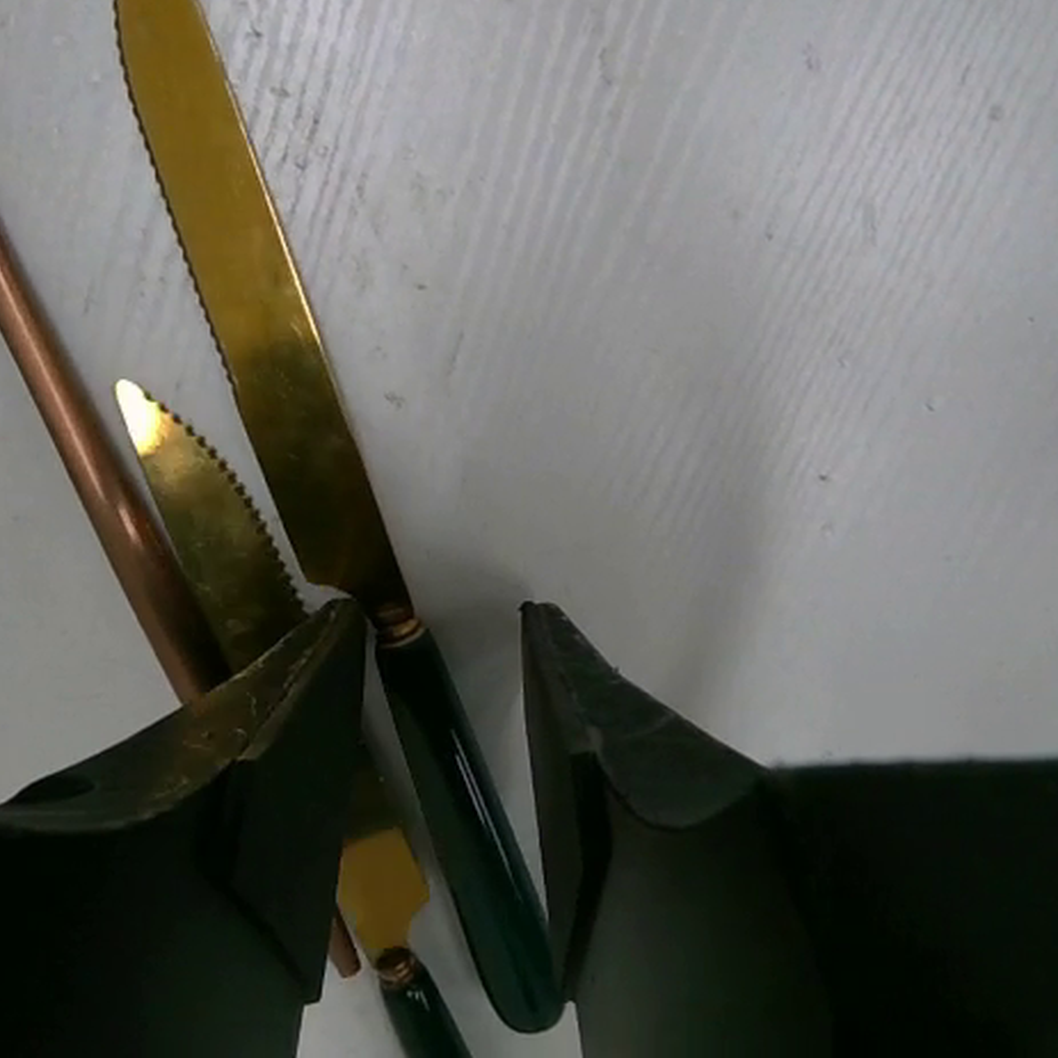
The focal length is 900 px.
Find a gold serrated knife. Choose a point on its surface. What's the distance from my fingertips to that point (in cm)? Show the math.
Where the fingertips would meet: at (437, 620), depth ~ 14.9 cm
Gold serrated knife: at (229, 234), depth ~ 13.1 cm
Forward = object depth - fingertip depth = 13.1 - 14.9 = -1.8 cm
Right of the fingertips ~ -3.0 cm
Down from the fingertips ~ -5.9 cm
Distance = sqrt(forward**2 + right**2 + down**2) = sqrt((-1.8)**2 + (-3.0)**2 + (-5.9)**2) = 6.9 cm
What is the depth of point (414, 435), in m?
0.142
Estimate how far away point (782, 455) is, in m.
0.147
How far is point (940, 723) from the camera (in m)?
0.162
